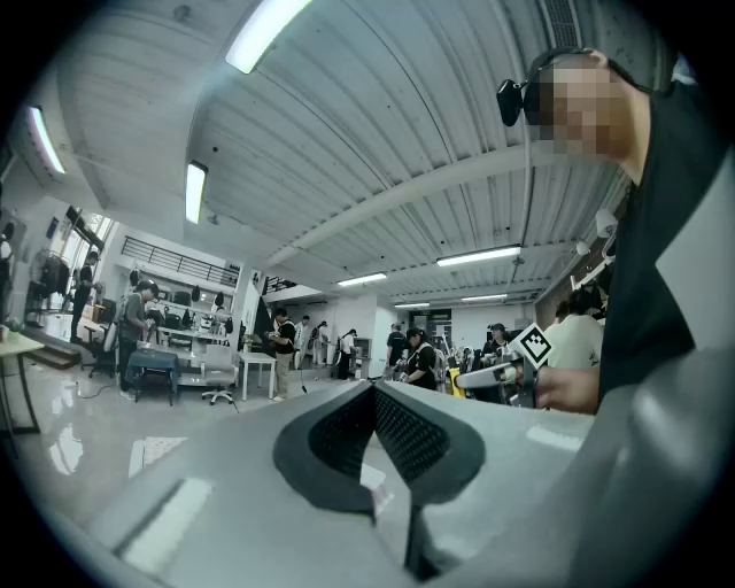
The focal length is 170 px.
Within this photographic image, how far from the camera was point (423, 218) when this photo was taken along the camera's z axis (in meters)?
2.17

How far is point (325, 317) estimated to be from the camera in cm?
526.1

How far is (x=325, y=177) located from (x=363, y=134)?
0.63m

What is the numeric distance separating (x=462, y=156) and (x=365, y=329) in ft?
13.99

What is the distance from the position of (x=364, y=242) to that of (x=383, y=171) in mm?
1407

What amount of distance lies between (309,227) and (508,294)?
4815 mm

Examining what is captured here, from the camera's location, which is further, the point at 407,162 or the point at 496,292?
the point at 496,292

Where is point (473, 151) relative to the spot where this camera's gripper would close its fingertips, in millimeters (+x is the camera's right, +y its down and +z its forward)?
(923, -1344, 1040)

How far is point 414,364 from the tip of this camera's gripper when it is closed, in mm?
2084

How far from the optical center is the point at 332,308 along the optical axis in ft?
17.20

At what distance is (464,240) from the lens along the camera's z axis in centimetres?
250.8

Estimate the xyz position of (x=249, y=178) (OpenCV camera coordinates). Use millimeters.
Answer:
(-1363, -1333, 1534)

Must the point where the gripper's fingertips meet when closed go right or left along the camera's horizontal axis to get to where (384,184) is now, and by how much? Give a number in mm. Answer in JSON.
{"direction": "right", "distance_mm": 151}

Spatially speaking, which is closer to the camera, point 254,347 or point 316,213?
point 316,213

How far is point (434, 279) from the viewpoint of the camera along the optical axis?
163.79 inches

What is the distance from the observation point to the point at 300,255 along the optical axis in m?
3.45

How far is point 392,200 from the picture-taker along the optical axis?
1.71m

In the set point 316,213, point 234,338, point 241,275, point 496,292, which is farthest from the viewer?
point 496,292

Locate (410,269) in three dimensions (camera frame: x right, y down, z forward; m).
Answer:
(0.883, -0.555, 3.650)

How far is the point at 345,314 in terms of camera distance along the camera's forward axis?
5.08m

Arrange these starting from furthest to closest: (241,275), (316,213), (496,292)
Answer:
1. (496,292)
2. (241,275)
3. (316,213)

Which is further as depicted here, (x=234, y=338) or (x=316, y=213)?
(x=234, y=338)

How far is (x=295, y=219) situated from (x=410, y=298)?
3721mm

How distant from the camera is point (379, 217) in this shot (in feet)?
7.33

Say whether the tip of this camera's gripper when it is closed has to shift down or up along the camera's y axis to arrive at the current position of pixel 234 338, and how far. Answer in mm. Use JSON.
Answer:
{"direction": "down", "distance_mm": 792}

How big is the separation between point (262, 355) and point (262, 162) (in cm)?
321.7

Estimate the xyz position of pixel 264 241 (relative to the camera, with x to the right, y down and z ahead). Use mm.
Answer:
(-1972, -1010, 2922)
